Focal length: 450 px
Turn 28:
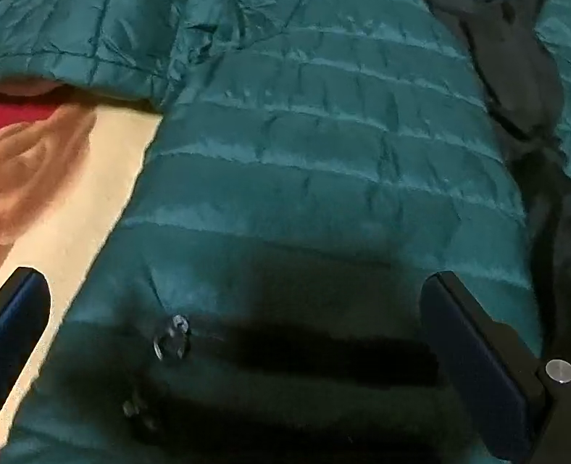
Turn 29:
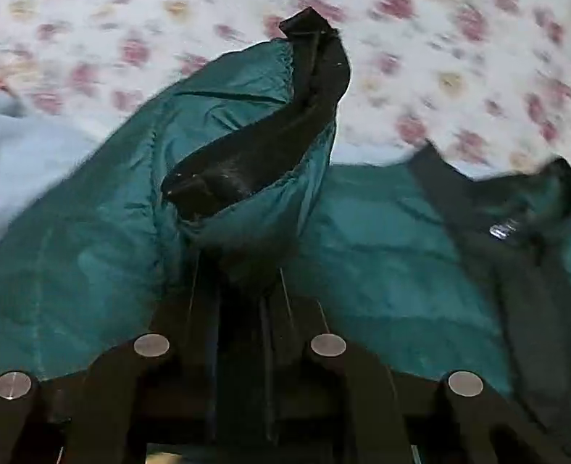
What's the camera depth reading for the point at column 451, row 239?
The depth of the point at column 451, row 239 is 13.1 inches.
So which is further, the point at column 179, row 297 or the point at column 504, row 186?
Of the two, the point at column 179, row 297 and the point at column 504, row 186, the farther is the point at column 504, row 186.
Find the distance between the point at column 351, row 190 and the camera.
Along the camera's viewing axis, the point at column 351, row 190 is 13.0 inches out.
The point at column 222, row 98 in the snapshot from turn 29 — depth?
From where the picture was taken, the point at column 222, row 98 in the snapshot from turn 29 is about 4.8 inches away.
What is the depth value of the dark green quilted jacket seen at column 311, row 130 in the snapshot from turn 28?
The depth of the dark green quilted jacket seen at column 311, row 130 in the snapshot from turn 28 is 9.7 inches.
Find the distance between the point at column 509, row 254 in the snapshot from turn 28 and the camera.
The camera's distance to the point at column 509, row 254 in the snapshot from turn 28 comes out to 8.3 inches.
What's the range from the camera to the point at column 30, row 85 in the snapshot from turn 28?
The point at column 30, row 85 in the snapshot from turn 28 is at a depth of 10.1 inches.
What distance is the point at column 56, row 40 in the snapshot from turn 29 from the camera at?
The z-distance from the camera to the point at column 56, row 40 in the snapshot from turn 29 is 14.2 inches.
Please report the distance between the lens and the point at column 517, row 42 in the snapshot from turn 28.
The camera is separated from the point at column 517, row 42 in the snapshot from turn 28 by 12.2 inches.
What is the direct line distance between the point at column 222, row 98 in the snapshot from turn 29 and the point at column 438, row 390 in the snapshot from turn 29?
The Euclidean distance from the point at column 222, row 98 in the snapshot from turn 29 to the point at column 438, row 390 in the snapshot from turn 29 measures 3.7 inches.
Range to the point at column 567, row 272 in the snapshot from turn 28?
The estimated depth of the point at column 567, row 272 in the snapshot from turn 28 from the camera is 8.1 inches.
